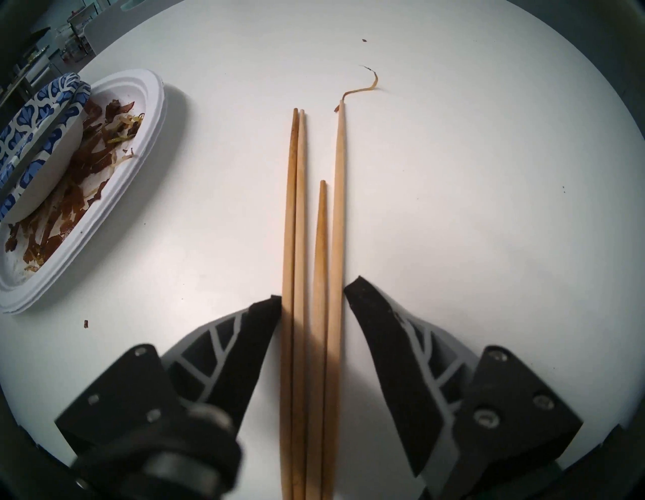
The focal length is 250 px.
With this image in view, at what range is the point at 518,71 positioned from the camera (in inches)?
7.19

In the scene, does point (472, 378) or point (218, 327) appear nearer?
point (472, 378)

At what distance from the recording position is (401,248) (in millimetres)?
125

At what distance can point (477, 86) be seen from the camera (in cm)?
17.4

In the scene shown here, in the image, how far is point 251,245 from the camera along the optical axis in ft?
0.45

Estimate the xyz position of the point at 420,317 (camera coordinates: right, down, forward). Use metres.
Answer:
(0.047, 0.034, 0.111)

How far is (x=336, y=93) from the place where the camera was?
182 millimetres

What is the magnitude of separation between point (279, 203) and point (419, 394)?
11.7 cm

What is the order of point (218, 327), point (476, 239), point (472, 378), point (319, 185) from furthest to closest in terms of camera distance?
point (319, 185)
point (476, 239)
point (218, 327)
point (472, 378)

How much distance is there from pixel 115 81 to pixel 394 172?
11.68 inches

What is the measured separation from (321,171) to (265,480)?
16.3 cm

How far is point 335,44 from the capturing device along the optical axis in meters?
0.22

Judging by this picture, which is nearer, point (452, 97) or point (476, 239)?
point (476, 239)

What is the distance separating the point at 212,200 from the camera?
5.95 inches

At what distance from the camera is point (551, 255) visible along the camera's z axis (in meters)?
0.11

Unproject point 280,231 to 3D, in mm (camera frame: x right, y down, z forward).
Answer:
(-22, -7, 137)

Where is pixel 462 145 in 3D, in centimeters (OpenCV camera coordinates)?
(9.3, -6.4, 15.0)

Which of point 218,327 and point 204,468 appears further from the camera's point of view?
point 218,327

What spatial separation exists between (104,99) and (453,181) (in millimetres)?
348

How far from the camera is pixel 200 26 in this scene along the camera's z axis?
29.5 cm

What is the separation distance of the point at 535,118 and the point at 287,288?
0.22m

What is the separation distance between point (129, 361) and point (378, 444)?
0.10 meters

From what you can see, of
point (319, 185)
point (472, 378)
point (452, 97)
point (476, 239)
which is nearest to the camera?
point (472, 378)
